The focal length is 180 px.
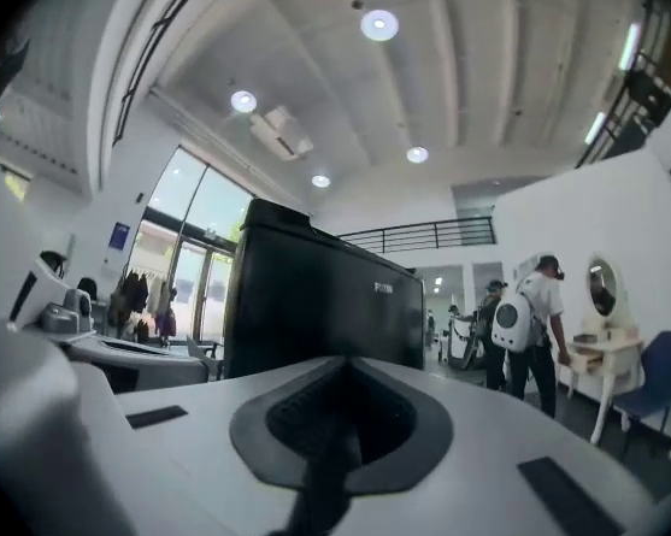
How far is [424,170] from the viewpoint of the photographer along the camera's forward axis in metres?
4.632

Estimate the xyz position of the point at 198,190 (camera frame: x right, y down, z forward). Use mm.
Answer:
(-3386, -1870, 3755)

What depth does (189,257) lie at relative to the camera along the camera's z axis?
3.690m

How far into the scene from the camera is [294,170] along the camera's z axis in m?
5.513

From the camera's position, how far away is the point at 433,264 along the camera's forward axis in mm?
4209

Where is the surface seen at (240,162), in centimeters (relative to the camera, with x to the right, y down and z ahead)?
(-251.6, -274.7, 413.6)

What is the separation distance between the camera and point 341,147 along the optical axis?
4717 millimetres

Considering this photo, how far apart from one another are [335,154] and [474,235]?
177.17 inches

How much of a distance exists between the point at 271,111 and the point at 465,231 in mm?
5485

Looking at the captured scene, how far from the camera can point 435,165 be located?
4.480 metres

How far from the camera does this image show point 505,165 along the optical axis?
3461 mm

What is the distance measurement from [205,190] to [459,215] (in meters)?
6.617

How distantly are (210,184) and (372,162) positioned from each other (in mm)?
4642

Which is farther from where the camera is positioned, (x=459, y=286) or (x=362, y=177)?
(x=362, y=177)

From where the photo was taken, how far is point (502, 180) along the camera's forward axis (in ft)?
11.564

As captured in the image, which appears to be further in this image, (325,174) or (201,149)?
(325,174)

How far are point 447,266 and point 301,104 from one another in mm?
5376

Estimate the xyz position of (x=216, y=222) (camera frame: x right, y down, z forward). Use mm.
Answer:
(-3050, -1157, 4195)

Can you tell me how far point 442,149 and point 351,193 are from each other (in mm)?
3178

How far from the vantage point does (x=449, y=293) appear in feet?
13.013

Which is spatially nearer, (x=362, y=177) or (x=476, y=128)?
(x=476, y=128)
